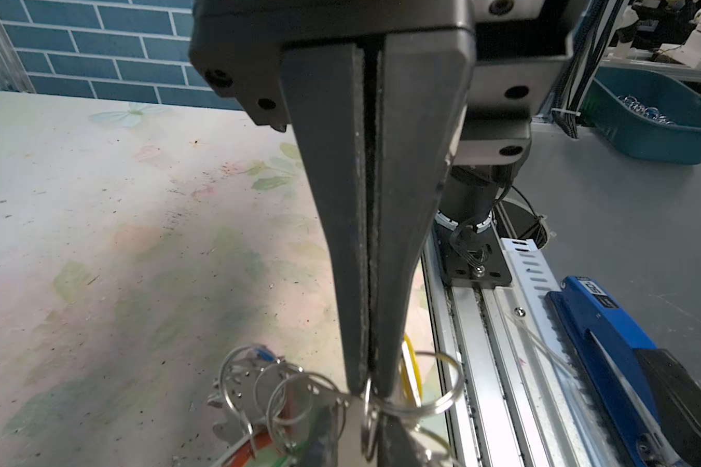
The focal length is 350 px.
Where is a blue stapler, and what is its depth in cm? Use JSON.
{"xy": [676, 433], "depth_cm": 21.0}
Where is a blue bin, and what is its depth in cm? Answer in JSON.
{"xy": [684, 143], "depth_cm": 54.0}
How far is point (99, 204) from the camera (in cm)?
40.4
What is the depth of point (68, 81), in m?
0.653
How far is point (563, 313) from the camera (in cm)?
32.1
